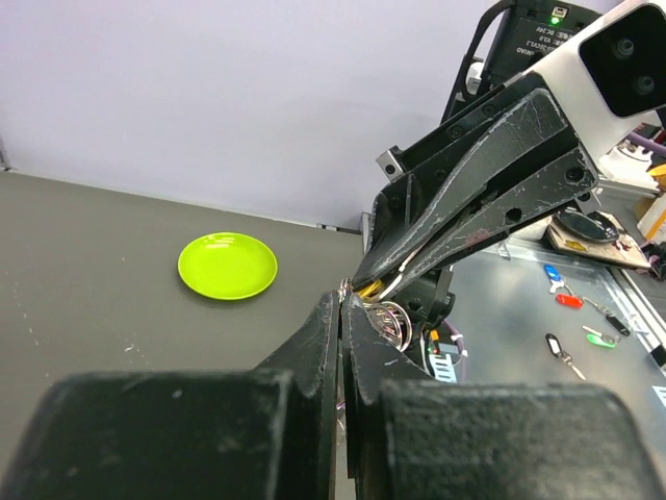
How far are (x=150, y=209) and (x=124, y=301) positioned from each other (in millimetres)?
218

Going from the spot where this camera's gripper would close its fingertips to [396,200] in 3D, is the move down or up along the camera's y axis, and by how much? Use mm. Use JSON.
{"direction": "up", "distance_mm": 47}

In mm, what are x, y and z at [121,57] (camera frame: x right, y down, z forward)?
(-355, -315, 657)

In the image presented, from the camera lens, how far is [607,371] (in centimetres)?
64.9

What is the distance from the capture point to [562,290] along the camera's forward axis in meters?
0.79

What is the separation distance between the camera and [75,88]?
69.1 cm

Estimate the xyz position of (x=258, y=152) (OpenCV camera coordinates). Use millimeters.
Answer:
(-148, -182, 756)

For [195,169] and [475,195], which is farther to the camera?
[195,169]

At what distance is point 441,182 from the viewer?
0.715 feet

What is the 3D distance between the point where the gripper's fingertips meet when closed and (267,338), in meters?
0.44

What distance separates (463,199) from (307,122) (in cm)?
58.1

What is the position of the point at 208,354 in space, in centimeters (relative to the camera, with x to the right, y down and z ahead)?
(-16.9, 13.5, 52.8)

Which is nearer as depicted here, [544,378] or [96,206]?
[544,378]

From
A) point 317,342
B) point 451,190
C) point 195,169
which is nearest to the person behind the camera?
point 317,342

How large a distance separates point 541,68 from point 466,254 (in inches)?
3.99

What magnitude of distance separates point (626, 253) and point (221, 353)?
0.87 meters

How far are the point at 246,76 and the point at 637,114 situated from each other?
611mm

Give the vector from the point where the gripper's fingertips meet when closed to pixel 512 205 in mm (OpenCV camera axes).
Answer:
(81, -40, 41)

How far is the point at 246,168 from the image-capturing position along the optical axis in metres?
0.78

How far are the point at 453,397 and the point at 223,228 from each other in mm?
725

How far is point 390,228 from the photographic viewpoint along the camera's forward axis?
0.21 meters

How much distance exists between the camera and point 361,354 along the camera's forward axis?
0.290 feet

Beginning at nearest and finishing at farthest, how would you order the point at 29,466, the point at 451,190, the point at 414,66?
the point at 29,466 < the point at 451,190 < the point at 414,66

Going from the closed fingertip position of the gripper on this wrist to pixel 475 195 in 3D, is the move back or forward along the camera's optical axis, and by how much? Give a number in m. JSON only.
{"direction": "forward", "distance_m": 0.039}

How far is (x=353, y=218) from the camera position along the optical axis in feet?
2.79

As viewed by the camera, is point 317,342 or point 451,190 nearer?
point 317,342

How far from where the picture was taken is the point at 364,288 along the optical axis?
17.7 centimetres
